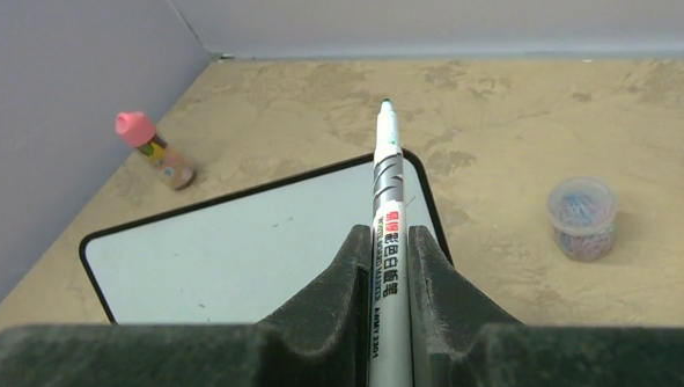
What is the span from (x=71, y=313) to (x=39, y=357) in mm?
744

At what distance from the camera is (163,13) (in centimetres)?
94.5

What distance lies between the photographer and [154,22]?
3.059 feet

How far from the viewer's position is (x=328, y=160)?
26.68 inches

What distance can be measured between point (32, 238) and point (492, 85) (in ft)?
2.340

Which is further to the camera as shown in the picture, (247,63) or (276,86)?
(247,63)

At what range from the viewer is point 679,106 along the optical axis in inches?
19.82

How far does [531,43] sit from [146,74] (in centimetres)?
66.3

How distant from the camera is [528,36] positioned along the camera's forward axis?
657 mm

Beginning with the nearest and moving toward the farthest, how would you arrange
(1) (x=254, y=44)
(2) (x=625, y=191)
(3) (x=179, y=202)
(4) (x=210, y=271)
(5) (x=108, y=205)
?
(4) (x=210, y=271) → (2) (x=625, y=191) → (3) (x=179, y=202) → (5) (x=108, y=205) → (1) (x=254, y=44)

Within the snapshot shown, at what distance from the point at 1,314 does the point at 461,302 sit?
83.7cm

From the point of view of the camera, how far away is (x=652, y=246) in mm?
425

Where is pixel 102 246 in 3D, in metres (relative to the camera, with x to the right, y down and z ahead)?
(-0.192, 0.042, 0.429)

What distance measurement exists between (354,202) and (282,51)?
624mm

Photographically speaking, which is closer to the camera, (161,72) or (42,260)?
(42,260)

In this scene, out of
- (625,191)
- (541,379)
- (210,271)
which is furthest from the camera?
(625,191)

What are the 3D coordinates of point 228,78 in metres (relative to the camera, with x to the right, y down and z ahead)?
(-0.202, -0.209, 0.933)

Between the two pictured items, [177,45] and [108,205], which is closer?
[108,205]

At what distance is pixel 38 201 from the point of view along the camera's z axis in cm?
81.1

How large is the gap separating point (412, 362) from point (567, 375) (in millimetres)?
80

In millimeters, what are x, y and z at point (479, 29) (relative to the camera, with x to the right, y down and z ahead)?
(195, -231, 688)

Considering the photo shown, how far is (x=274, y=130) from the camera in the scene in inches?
30.34

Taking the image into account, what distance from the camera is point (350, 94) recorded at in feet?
2.469
